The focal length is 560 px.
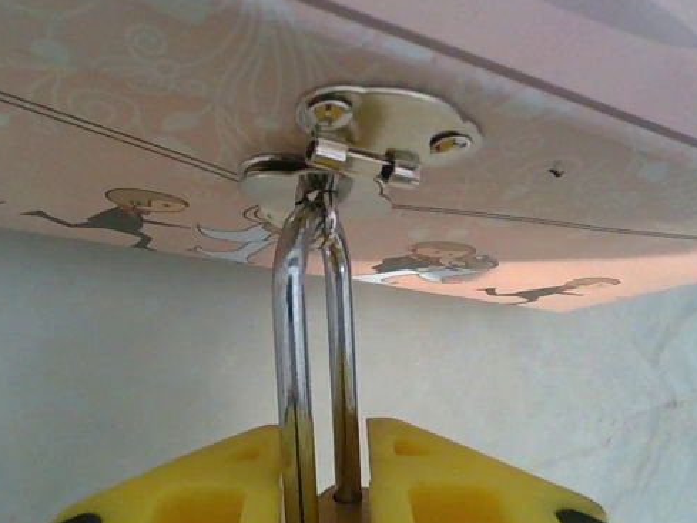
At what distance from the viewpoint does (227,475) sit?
72mm

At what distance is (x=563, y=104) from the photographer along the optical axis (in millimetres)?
66

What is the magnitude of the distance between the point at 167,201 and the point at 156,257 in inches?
2.27

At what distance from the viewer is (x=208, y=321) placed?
0.505 ft

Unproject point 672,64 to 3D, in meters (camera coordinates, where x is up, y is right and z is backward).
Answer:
(0.027, 0.044, -0.077)

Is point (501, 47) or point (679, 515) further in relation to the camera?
point (679, 515)

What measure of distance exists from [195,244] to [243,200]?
32 millimetres

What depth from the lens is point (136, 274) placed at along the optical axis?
0.486 ft

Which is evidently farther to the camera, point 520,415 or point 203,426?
point 520,415

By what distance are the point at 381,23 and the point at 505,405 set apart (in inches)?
6.22

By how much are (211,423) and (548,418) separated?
0.372 feet

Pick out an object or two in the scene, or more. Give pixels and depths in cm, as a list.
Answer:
- hasp (364, 143): 7.1 cm
- pink tin (128, 83): 6.2 cm
- padlock (294, 325): 7.3 cm

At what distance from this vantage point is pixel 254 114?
6.8cm

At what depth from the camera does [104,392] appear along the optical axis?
0.462ft

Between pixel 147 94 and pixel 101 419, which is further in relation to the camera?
pixel 101 419

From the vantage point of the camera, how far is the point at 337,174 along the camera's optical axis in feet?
0.248

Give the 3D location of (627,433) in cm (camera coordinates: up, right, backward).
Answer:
(-6.2, 10.0, -20.6)

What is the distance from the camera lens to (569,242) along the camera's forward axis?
0.111m
